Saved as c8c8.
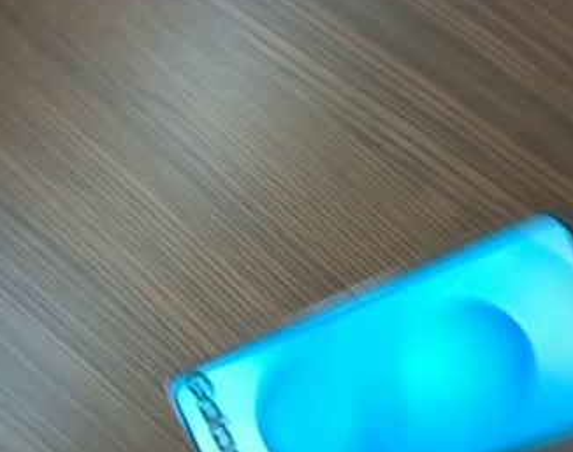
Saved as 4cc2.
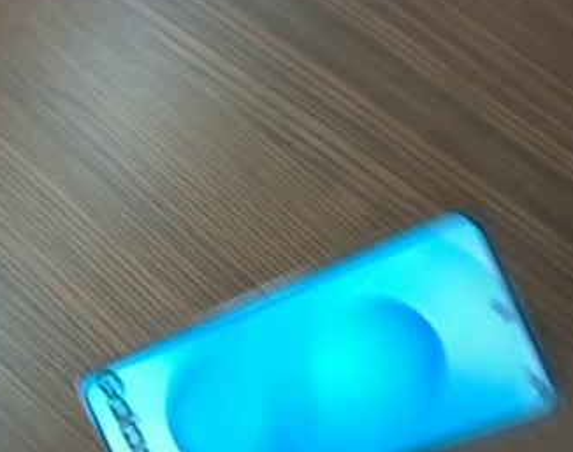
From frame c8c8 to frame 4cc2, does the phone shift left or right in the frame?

left

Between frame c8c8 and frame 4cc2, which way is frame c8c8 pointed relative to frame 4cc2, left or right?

left

